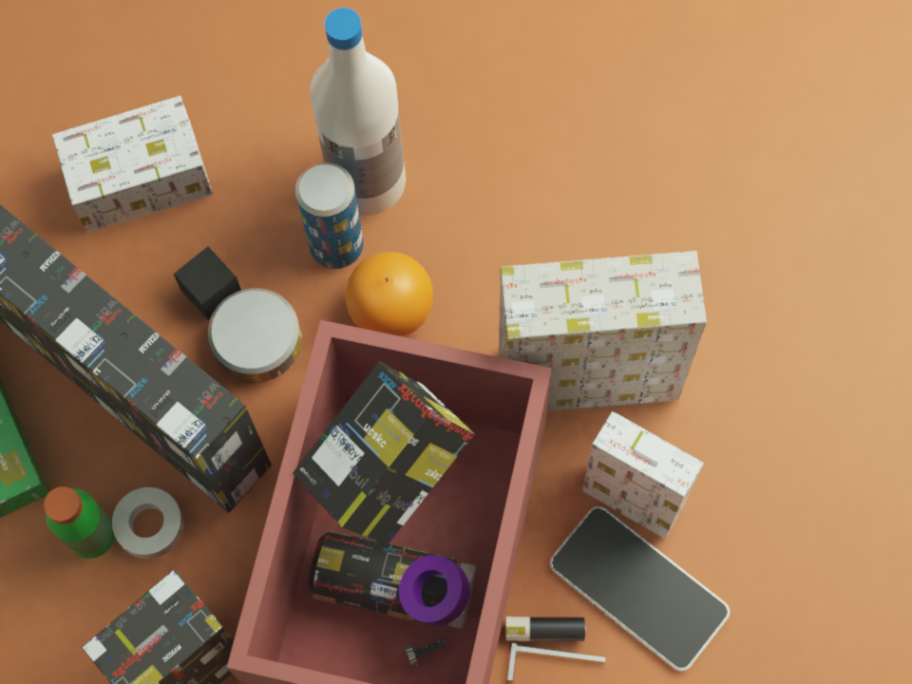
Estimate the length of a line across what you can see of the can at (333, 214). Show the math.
Actual size ≈ 5.1 cm
Edges: (303, 222), (358, 208)
Apparent size = sqrt((358 - 303)^2 + (222 - 208)^2) = 57 px
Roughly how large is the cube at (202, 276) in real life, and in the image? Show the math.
Actual size ≈ 4.9 cm
Edges: (188, 261), (223, 300)
Apparent size = sqrt((223 - 188)^2 + (300 - 261)^2) = 52 px
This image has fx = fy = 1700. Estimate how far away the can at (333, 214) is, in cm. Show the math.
Depth = focal length * actual size / apparent size = 1700 * 5.1 / 57 = 152.1 cm
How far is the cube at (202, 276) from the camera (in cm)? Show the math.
Depth = focal length * actual size / apparent size = 1700 * 4.9 / 52 = 160.2 cm
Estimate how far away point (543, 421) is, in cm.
151.3
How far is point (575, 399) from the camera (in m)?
1.559
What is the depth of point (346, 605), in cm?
149.7
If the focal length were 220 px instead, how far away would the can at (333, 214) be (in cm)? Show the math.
Depth = focal length * actual size / apparent size = 220 * 5.1 / 57 = 19.7 cm
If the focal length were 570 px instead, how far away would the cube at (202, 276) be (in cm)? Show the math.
Depth = focal length * actual size / apparent size = 570 * 4.9 / 52 = 53.7 cm
